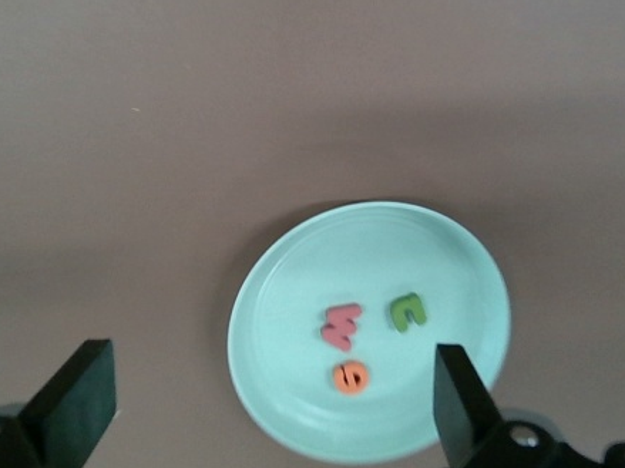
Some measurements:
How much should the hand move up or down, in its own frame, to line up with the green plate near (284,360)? Down: 4.4 inches.
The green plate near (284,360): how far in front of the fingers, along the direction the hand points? 8.6 inches.
